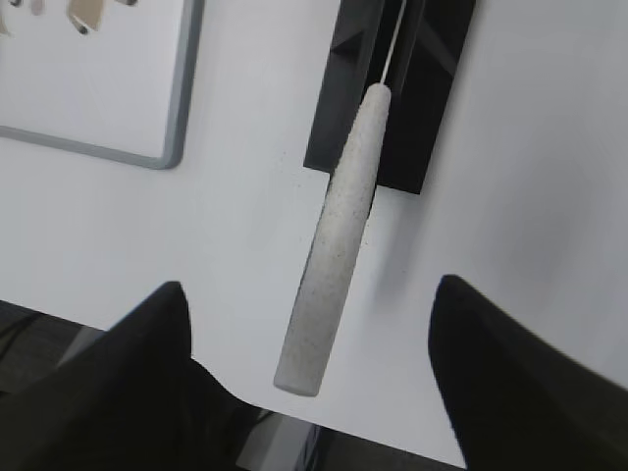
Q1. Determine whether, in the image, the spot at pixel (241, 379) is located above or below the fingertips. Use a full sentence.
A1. In the image, the spot at pixel (241, 379) is below the fingertips.

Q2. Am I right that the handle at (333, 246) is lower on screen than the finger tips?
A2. No.

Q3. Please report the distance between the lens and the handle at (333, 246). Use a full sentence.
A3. The range from the camera to the handle at (333, 246) is 17.7cm.

